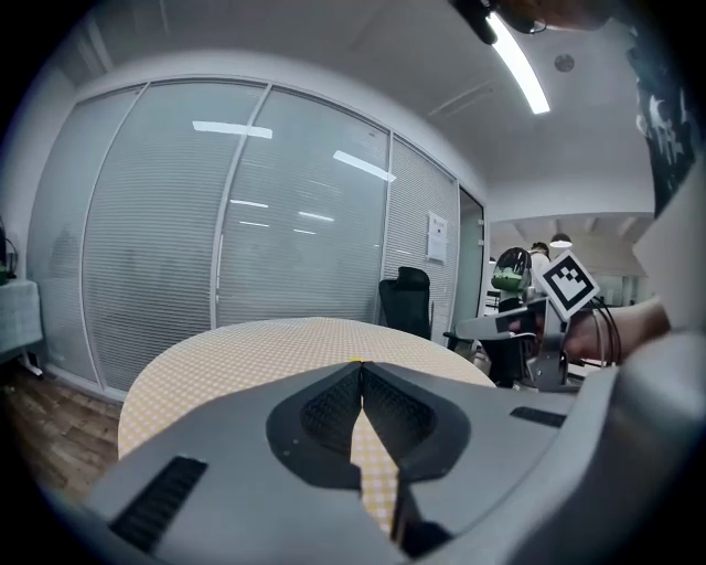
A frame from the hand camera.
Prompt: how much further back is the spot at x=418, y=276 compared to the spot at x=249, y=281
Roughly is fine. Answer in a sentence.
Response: From the camera, the spot at x=418, y=276 is more distant than the spot at x=249, y=281 by 36 centimetres.

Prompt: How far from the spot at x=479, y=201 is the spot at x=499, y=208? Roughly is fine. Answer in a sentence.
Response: The spot at x=499, y=208 and the spot at x=479, y=201 are 41 centimetres apart.

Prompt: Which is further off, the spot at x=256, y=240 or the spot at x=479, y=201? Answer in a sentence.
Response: Seen from the camera, of the spot at x=256, y=240 and the spot at x=479, y=201 the further one is the spot at x=479, y=201.

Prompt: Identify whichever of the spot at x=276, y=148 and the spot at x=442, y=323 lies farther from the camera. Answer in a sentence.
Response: Between the spot at x=276, y=148 and the spot at x=442, y=323, the object deeper in the scene is the spot at x=442, y=323.

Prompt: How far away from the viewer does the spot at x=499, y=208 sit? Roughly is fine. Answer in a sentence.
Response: Seen from the camera, the spot at x=499, y=208 lies at a depth of 202 centimetres.

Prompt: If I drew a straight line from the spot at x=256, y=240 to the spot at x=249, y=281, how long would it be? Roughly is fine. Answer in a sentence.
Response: As the crow flies, the spot at x=256, y=240 to the spot at x=249, y=281 is 24 centimetres.

